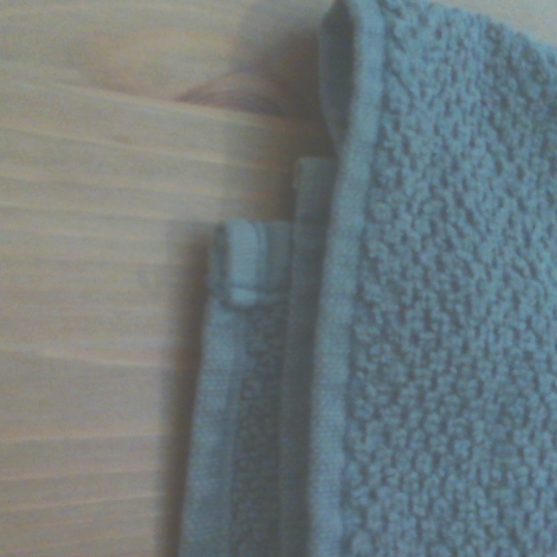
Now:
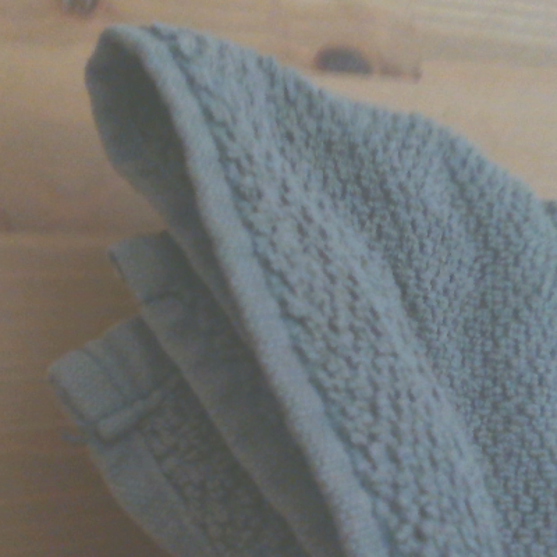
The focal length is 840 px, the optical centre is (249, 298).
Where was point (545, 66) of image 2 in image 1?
out of view
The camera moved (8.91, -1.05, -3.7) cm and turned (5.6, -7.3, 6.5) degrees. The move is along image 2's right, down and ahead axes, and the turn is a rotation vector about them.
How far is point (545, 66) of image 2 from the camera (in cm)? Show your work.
In image 1: out of view, so can't triangulate
Depth ≈ 28.9 cm
